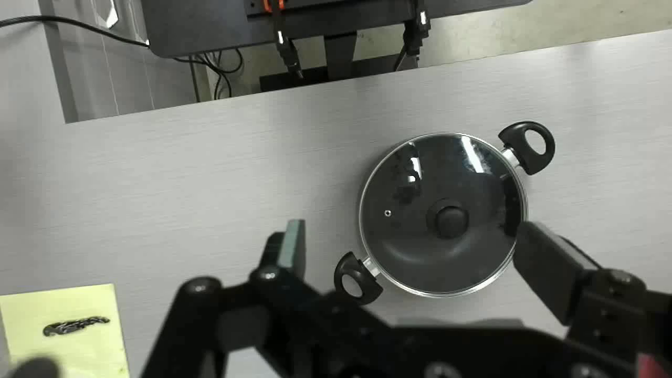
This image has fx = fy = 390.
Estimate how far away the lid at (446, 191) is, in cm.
59.1
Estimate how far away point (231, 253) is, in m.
0.720
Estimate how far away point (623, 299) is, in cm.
10.4
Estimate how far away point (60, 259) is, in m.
0.733
